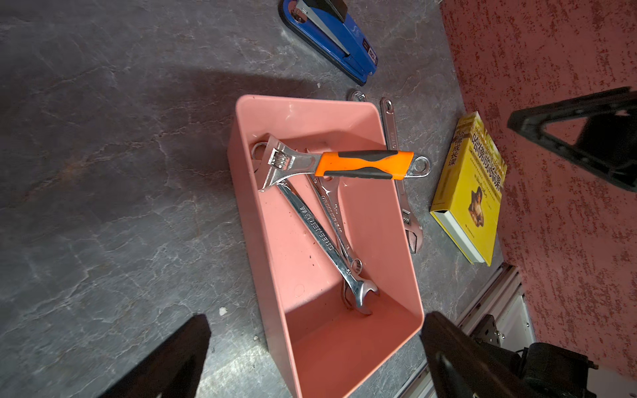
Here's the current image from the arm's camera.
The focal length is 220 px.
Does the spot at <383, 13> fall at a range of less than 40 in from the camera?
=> yes
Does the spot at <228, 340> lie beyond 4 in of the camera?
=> yes
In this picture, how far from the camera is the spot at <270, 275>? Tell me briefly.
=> That's 6.3 in.
